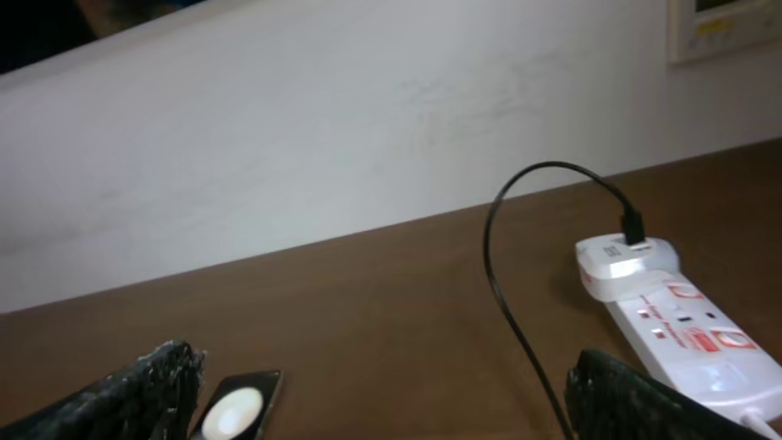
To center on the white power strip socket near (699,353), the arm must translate right.
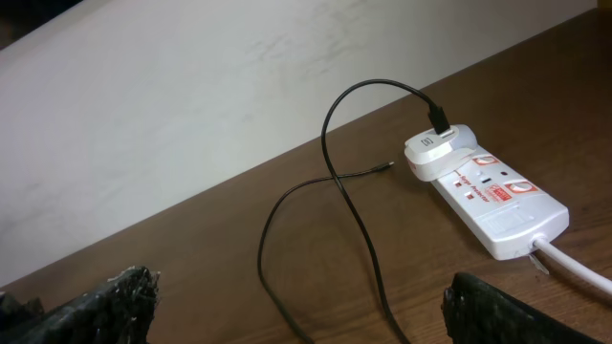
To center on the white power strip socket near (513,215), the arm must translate right.
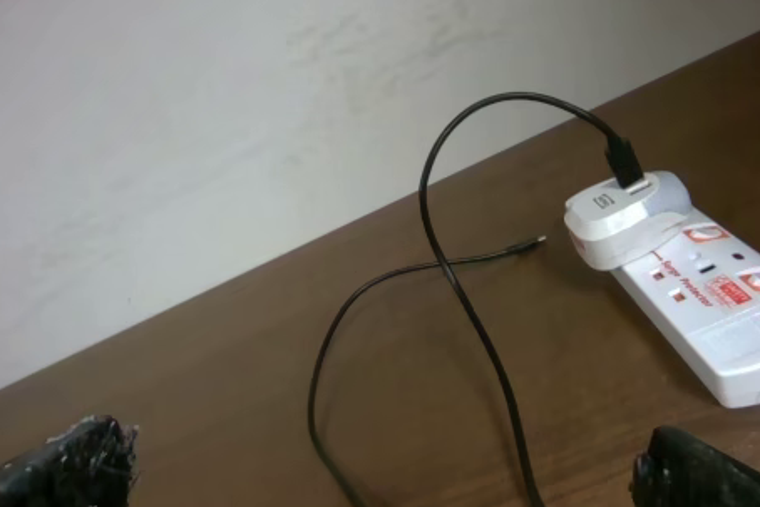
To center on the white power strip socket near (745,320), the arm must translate right.
